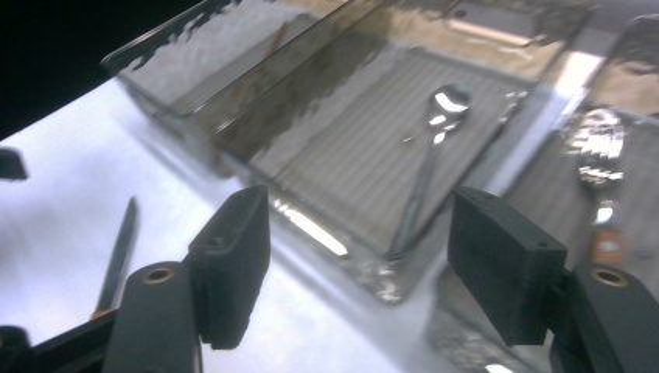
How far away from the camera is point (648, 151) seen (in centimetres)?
25.6

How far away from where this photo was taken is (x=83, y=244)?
0.942 ft

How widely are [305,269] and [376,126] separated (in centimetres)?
15.0

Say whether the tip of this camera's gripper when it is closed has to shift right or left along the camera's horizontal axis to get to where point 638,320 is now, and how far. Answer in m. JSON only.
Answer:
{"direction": "right", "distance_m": 0.041}

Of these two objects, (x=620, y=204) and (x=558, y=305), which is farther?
(x=620, y=204)

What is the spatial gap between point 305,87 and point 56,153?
0.297 meters

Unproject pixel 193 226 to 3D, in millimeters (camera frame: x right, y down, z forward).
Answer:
(-113, 33, 282)

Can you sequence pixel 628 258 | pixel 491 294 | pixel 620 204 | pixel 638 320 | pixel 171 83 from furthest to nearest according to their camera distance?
pixel 171 83 → pixel 620 204 → pixel 628 258 → pixel 491 294 → pixel 638 320

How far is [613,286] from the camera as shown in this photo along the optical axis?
62 mm

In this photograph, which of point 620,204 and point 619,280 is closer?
point 619,280

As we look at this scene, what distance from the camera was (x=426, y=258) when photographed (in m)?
0.230

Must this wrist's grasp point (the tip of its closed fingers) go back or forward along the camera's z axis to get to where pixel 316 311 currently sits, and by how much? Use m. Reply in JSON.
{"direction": "forward", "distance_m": 0.112}

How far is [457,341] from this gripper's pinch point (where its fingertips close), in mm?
104

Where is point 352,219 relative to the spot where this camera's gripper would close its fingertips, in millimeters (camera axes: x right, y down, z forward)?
(9, 19, 148)

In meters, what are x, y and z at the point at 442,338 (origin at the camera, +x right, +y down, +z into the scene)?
(0.061, 0.082, 0.181)

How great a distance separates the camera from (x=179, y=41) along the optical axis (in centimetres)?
36.3

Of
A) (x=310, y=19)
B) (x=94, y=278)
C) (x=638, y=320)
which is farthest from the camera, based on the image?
(x=310, y=19)

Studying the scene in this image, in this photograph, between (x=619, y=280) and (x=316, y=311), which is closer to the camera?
(x=619, y=280)

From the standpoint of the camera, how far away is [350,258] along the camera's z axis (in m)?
0.199

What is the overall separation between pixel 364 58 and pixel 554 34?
16.1cm

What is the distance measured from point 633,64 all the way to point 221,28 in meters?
0.393

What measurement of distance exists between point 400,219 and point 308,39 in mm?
175

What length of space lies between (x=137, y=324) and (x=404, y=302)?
192 mm

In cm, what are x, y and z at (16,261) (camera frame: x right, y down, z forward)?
(-26.7, 6.4, 28.6)

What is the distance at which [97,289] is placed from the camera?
0.259 meters

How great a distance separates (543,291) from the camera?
6.9cm

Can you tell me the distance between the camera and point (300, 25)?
0.449 meters
